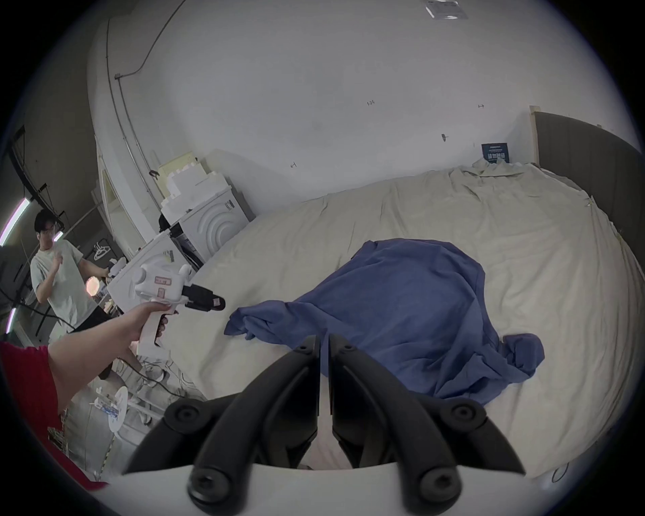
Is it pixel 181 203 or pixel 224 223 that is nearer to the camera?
pixel 181 203

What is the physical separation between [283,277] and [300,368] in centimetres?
52.7

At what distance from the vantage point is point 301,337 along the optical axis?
1.215 feet

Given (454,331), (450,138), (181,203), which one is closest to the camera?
(454,331)

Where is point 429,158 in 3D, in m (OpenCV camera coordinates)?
(0.601, -0.562, 0.874)

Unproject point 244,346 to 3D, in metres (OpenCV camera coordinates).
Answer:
(-0.194, 0.218, 0.415)

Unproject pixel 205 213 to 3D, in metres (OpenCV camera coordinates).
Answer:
(-0.869, -0.336, 1.233)

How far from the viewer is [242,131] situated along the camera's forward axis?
3.864ft

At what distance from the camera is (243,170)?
1419mm

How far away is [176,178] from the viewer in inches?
41.10

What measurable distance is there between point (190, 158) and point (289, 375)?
6.087ft

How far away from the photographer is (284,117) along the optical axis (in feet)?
3.350

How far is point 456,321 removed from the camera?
262 millimetres

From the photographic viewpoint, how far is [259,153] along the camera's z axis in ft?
4.133

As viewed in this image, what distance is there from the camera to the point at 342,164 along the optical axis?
3.638 ft

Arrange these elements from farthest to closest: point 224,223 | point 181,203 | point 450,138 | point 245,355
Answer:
1. point 224,223
2. point 181,203
3. point 450,138
4. point 245,355

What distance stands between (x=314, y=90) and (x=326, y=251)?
999 mm

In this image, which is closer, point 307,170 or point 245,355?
point 245,355

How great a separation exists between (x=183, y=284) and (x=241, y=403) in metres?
0.407

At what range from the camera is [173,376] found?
98.0 centimetres

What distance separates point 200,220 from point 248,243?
0.539 metres

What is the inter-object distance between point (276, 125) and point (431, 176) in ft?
3.375

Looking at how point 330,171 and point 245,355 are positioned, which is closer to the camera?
point 245,355
